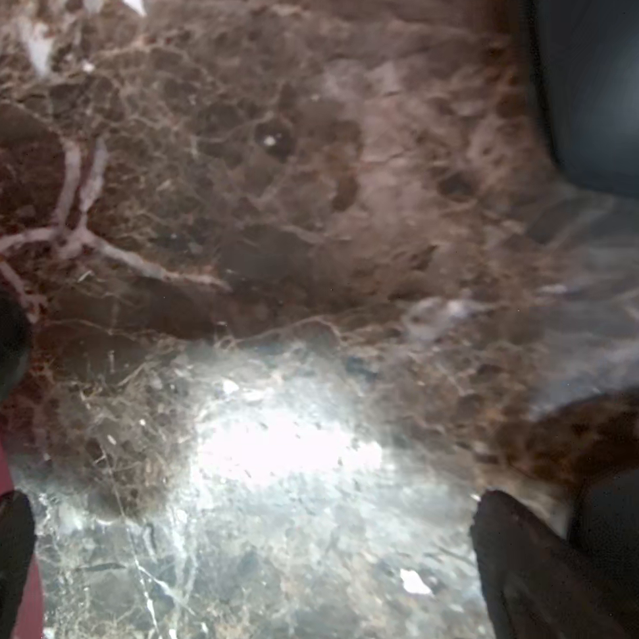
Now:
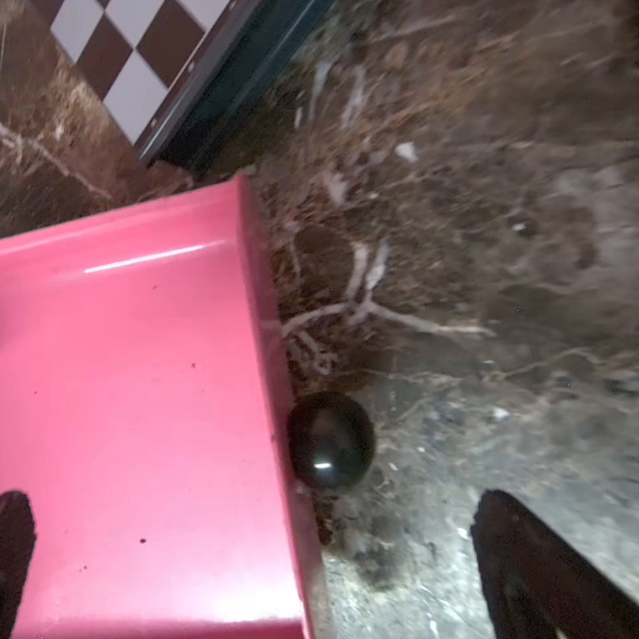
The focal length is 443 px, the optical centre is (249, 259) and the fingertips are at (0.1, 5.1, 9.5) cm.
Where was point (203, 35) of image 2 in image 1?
out of view
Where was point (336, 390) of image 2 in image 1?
[43, 341]
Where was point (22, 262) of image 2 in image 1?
out of view
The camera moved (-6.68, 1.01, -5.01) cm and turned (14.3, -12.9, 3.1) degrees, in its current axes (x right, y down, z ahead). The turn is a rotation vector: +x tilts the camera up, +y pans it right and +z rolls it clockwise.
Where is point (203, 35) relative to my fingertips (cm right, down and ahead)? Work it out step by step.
Same point in image 1: out of view, so can't triangulate
Estimated depth ≈ 17.8 cm
Right of the camera ≈ -1.8 cm
Down from the camera ≈ -8.4 cm
Offset = (right, down, depth) - fingertips = (-1.8, -8.4, 17.8) - (0.1, 5.1, 9.5) = (-1.9, -13.5, 8.3) cm
Between the fingers? no
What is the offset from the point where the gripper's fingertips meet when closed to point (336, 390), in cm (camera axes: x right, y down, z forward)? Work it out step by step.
Same point in image 1: (43, 341)
Lens distortion: small
Corrected for the turn = (43, 341) rotated by (-14.3, 12.9, -3.1) degrees = (151, 461)
Parallax in x = 151 - 336 = -185 px
Pixels from centre = 151 - 249 = -98 px
Depth = (focal length · move right - pixels from centre · move ahead) / parallax = (443 · (-6.68) - (-98) · (-5.01)) / (-185) = (-2959.24 - 490.98) / (-185) = -3450.22 / (-185) = 18.6 cm
Right of the camera ≈ 3.7 cm
Down from the camera ≈ 5.1 cm
Offset = (right, down, depth) - fingertips = (3.7, 5.1, 18.6) - (0.1, 5.1, 9.5) = (3.6, 0.0, 9.1) cm
Between the fingers? no
